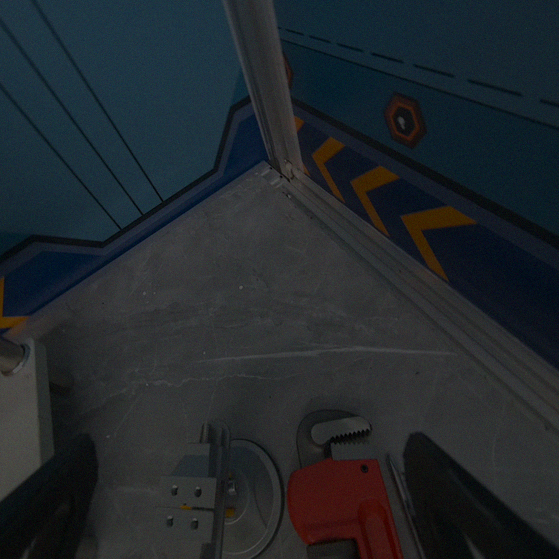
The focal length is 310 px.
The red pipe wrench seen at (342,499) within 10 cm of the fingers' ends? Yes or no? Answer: no
